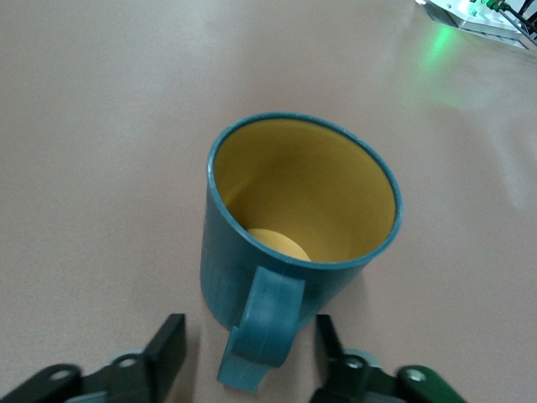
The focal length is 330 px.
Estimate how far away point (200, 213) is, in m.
0.220
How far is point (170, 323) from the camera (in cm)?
14.5
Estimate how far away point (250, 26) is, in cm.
42.6
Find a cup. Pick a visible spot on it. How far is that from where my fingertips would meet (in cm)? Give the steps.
Where the fingertips would meet: at (250, 328), depth ≈ 16.4 cm
Cup: at (293, 243), depth ≈ 21.3 cm
Forward = object depth - fingertip depth = 21.3 - 16.4 = 4.9 cm
Right of the fingertips ≈ 2.5 cm
Down from the fingertips ≈ -3.7 cm
Straight-line distance = √(forward² + right² + down²) = √(4.9² + 2.5² + (-3.7)²) = 6.6 cm
